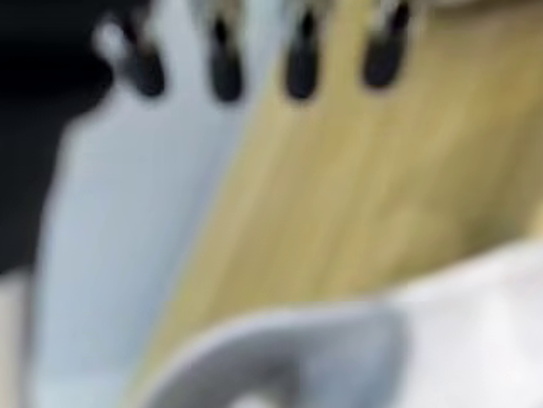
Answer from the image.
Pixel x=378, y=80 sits 5.5 in from the camera.
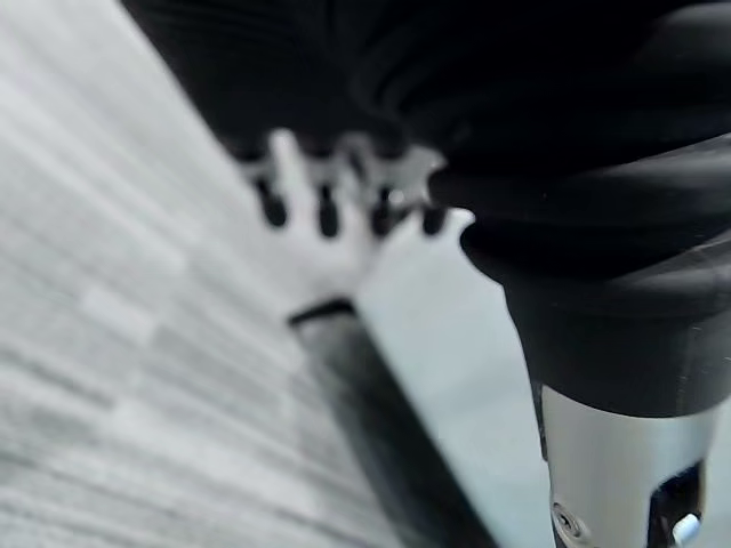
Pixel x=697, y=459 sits 3.5 in from the camera.
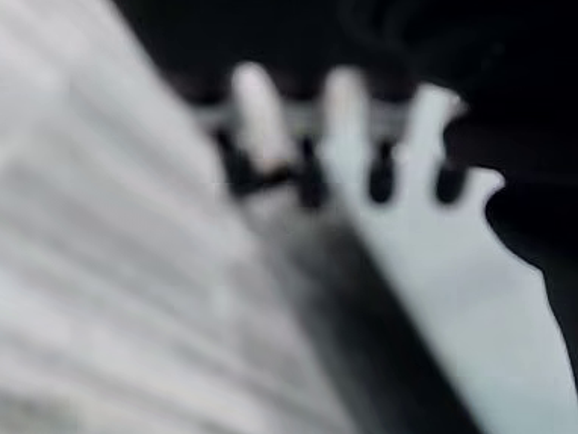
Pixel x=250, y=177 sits 6.5 in from the camera.
